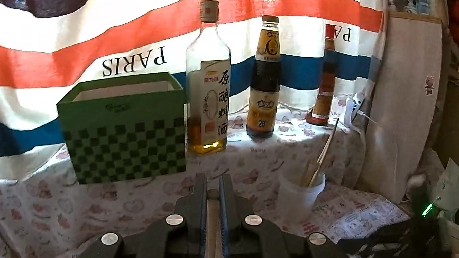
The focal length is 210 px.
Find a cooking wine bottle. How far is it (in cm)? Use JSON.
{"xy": [208, 89], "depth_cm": 31.6}
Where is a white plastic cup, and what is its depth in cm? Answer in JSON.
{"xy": [300, 197], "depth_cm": 34.6}
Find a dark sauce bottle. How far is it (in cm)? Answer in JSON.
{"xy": [265, 82], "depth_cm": 37.8}
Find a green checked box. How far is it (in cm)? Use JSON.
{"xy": [124, 130], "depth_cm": 25.9}
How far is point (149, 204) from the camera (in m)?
0.335
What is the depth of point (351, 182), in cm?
53.7
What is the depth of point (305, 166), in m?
0.437
